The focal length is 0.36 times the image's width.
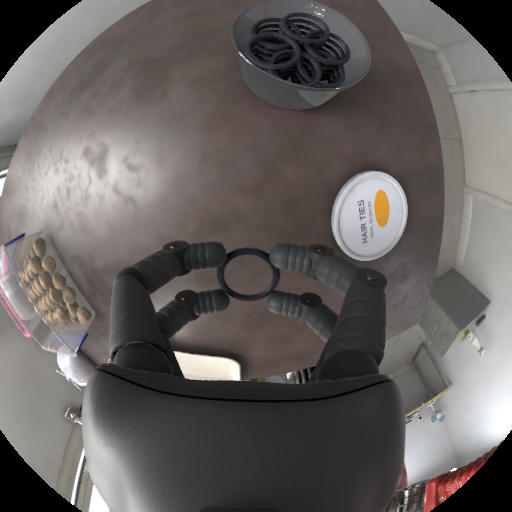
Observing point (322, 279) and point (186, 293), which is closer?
point (322, 279)

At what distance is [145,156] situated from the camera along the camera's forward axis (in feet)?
0.522

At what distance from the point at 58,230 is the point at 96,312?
0.184 m

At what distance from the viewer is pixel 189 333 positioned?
0.932 feet

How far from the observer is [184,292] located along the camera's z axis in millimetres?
120

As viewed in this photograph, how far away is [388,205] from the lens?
0.178 metres

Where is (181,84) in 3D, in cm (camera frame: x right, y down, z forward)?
(-7.7, -17.8, 12.4)

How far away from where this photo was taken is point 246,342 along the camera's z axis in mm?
292

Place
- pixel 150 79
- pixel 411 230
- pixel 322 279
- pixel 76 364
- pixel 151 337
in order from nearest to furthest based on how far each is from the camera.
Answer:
pixel 151 337
pixel 322 279
pixel 150 79
pixel 411 230
pixel 76 364

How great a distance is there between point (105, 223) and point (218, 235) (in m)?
0.164

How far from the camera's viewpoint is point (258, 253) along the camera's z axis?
0.113 m

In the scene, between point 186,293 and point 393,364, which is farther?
point 393,364

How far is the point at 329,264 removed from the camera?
90 mm

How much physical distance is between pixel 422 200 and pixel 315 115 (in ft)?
0.612

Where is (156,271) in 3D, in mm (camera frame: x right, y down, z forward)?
(-49, 8, 82)

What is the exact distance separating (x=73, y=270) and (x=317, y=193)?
16.53 inches

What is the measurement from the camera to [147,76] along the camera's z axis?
0.112 metres

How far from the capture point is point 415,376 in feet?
5.719

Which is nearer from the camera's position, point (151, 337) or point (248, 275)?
point (151, 337)

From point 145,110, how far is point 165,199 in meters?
0.110

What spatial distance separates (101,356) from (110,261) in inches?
16.88

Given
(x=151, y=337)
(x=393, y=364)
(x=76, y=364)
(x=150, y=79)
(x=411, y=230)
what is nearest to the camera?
(x=151, y=337)

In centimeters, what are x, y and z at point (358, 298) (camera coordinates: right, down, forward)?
(3.9, 1.6, 6.3)
